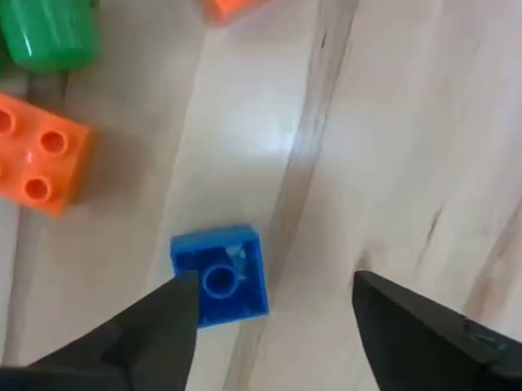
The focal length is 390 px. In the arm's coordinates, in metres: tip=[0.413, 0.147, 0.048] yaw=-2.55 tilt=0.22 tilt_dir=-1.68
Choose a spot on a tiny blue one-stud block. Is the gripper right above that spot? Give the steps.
Tiny blue one-stud block: pixel (218, 277)
Spot straight below the gripper: (257, 253)
Offset right in the picture ≈ -0.015 m
Offset up in the picture ≈ -0.008 m
Picture right, in the arm's axes = (cos(yaw), sin(yaw)) = (cos(-2.55), sin(-2.55)) = (-0.830, -0.558)
Picture up, in the arm's axes = (-sin(yaw), cos(yaw)) = (0.558, -0.830)
Move = offset right × picture right + offset up × picture up = -0.015 × (-0.830, -0.558) + (-0.008) × (0.558, -0.830) = (0.008, 0.015) m
Target = tip + move = (0.413, 0.147) + (0.008, 0.015) = (0.421, 0.162) m
Distance to move = √(0.008² + 0.015²) = 0.017 m
Lined up (within 0.02 m)? 0.017 < 0.02, so yes
